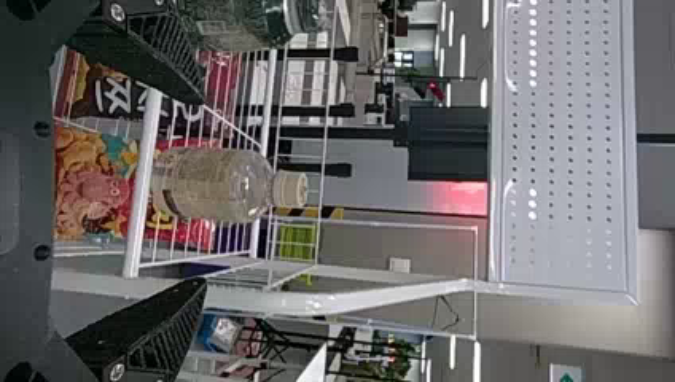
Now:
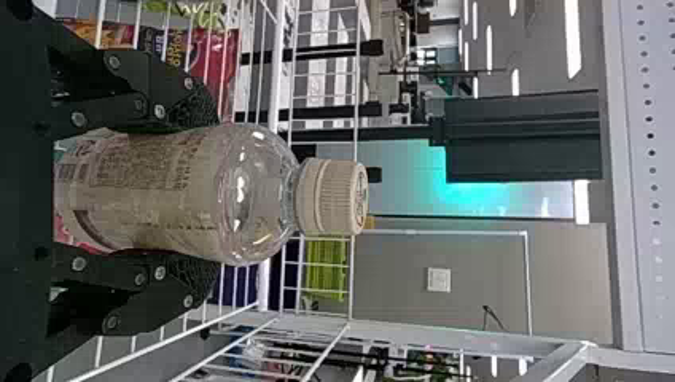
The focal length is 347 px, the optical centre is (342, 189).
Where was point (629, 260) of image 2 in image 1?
[496, 225]
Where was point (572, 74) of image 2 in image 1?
hidden
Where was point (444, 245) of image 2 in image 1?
[406, 237]
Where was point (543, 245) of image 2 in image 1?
hidden
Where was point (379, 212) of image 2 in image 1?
[350, 205]
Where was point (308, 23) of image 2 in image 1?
hidden
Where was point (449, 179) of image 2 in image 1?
[410, 176]
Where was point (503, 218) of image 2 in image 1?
[464, 216]
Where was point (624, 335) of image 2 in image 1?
[489, 272]
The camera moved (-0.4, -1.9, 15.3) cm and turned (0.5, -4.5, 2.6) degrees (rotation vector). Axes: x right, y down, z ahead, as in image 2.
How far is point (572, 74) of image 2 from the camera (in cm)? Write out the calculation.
Same point in image 1: hidden, so can't triangulate
Estimated depth ≈ 354.0 cm
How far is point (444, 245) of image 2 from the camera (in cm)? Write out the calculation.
Same point in image 1: (406, 237)
Lens distortion: small
Without the rotation = (406, 237) rotated by (-0.5, 4.5, -2.6) degrees = (437, 237)
Disparity in y = 237 − 245 = -8 px, too small to triangulate
Estimated depth ≈ 189.6 cm
